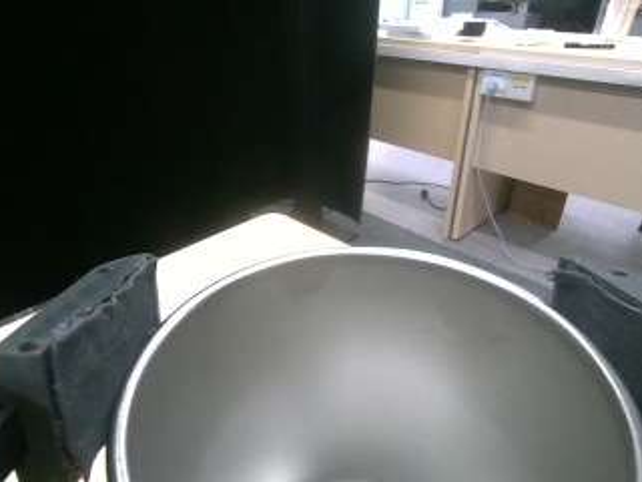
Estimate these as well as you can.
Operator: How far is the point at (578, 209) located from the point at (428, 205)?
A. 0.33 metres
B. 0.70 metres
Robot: B.
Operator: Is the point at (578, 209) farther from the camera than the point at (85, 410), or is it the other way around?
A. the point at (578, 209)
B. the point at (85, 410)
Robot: A.
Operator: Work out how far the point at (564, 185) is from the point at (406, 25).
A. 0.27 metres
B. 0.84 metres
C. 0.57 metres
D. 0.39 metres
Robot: B.
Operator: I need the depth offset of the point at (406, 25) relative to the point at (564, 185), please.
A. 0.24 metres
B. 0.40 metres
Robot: A.
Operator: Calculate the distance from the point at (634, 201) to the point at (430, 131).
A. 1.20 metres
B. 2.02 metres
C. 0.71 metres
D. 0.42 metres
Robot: C.
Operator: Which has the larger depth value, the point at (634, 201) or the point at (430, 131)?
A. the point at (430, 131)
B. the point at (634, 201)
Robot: A.
